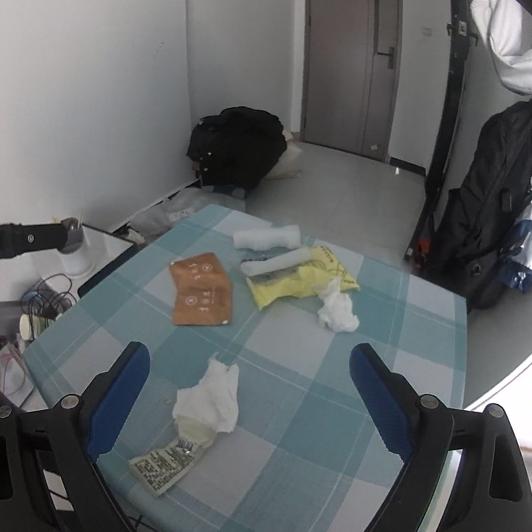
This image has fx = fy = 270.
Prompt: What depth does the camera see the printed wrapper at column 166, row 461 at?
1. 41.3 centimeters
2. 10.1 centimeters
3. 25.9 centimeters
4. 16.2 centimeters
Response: 4. 16.2 centimeters

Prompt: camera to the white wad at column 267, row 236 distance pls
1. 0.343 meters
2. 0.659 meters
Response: 1. 0.343 meters

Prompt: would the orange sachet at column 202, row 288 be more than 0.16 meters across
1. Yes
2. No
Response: 2. No

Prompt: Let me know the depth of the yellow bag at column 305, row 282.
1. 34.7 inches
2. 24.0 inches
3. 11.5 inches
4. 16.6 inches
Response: 3. 11.5 inches

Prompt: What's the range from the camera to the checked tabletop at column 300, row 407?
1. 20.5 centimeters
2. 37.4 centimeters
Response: 1. 20.5 centimeters

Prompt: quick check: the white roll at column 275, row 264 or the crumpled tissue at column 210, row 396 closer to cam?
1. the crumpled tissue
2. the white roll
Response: 1. the crumpled tissue

